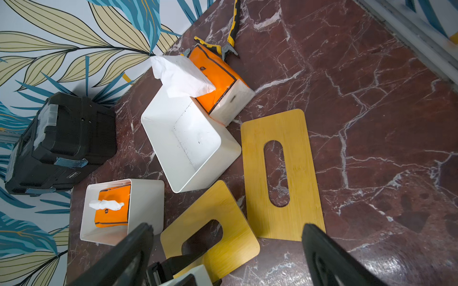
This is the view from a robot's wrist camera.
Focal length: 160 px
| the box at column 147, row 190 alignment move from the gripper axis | 7.5 inches left / 7.2 inches down. |
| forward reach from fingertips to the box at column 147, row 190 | 9.1 inches. |
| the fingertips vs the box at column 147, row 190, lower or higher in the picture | Lower. |
